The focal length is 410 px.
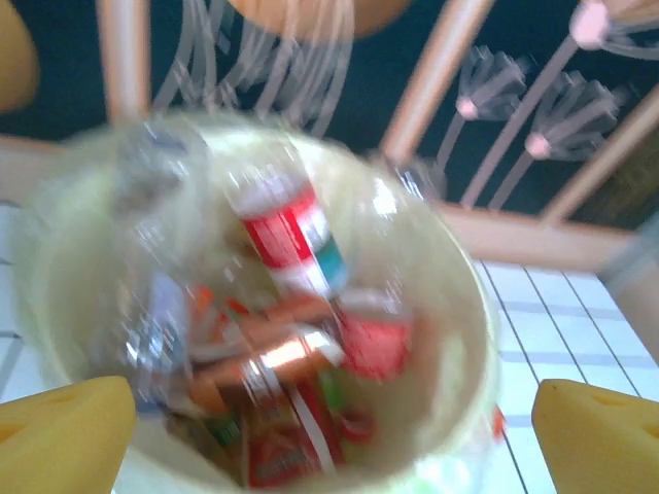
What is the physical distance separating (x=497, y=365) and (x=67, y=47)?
50.2 centimetres

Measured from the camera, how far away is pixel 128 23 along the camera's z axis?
413 millimetres

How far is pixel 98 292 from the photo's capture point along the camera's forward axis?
242 mm

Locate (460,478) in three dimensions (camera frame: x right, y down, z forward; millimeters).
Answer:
(64, 110, 194)

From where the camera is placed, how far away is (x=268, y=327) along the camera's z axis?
281mm

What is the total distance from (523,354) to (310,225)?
51.5cm

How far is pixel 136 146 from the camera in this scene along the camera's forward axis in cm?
26.2

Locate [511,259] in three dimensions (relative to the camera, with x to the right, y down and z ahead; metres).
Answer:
(0.367, 0.021, 0.810)

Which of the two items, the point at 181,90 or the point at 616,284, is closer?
the point at 181,90

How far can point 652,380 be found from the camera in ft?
2.31

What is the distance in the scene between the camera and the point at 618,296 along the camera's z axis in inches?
34.26

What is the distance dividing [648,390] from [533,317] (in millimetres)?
216

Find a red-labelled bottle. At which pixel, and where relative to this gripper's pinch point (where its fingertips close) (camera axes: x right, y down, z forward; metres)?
(296,235), offset (-0.025, -0.045, 0.210)

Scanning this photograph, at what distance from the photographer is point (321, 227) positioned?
32.2 cm

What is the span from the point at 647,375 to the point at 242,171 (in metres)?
0.79

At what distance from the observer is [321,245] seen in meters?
0.32

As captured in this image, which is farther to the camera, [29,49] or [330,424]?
[29,49]

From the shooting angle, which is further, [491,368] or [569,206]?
[569,206]
